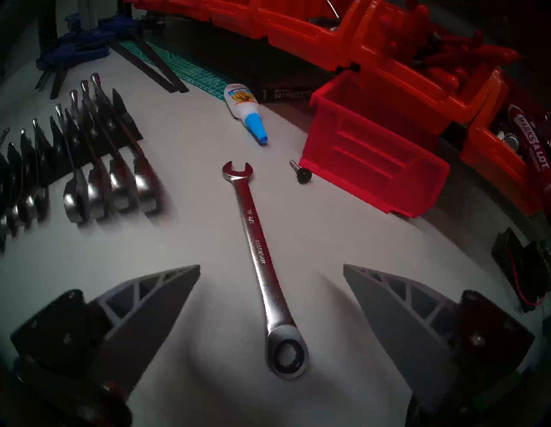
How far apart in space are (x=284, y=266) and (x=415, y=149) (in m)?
0.132

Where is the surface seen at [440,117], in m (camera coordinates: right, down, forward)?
(0.123, -0.069, 0.132)

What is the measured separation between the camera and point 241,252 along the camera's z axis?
0.515 feet

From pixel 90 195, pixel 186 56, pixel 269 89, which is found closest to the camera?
pixel 90 195

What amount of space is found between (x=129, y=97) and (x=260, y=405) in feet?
1.181

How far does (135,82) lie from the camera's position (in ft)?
0.912

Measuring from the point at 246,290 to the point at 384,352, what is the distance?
10.6 cm

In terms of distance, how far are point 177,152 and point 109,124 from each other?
0.073 metres

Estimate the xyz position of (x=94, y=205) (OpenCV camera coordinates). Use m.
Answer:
(-0.127, -0.005, 0.134)

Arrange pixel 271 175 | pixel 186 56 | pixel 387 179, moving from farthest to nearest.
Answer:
1. pixel 186 56
2. pixel 271 175
3. pixel 387 179

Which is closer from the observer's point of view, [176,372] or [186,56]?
[176,372]

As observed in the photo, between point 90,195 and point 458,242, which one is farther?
point 458,242

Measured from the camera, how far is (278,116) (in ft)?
0.888

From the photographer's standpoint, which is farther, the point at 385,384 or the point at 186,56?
the point at 186,56

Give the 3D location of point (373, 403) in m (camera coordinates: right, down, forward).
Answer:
(0.066, 0.123, 0.109)

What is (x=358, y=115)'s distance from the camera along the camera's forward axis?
0.499 ft

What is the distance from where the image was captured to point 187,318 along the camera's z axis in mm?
125

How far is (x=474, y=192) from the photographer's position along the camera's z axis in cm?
25.5

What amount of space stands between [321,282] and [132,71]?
0.423 metres

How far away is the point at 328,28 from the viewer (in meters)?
0.201

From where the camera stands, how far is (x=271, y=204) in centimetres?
18.7

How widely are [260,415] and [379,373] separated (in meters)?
0.081

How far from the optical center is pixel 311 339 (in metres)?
0.130
